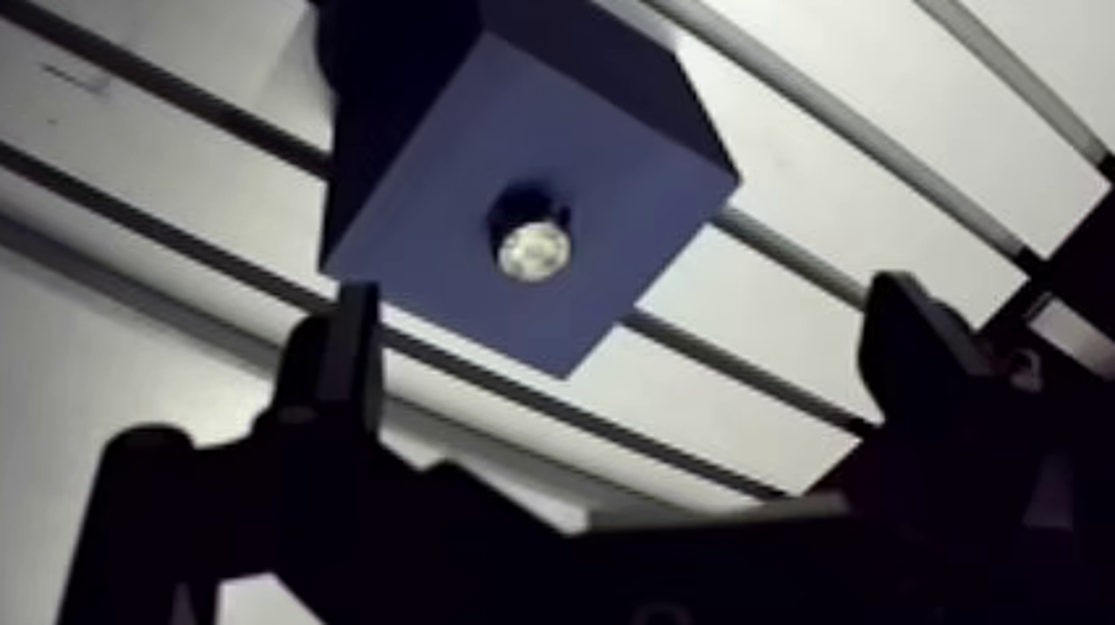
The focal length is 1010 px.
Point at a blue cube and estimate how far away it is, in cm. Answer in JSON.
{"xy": [472, 105], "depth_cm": 22.0}
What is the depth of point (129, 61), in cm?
29.2
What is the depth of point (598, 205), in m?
0.236
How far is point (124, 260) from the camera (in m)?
0.327
